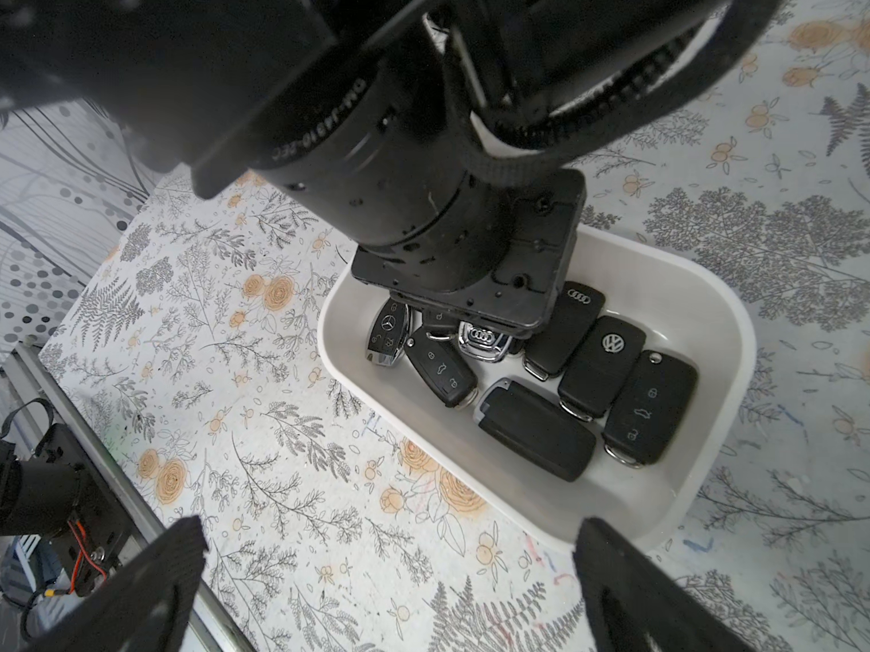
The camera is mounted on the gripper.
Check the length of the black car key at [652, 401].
6.9 cm.
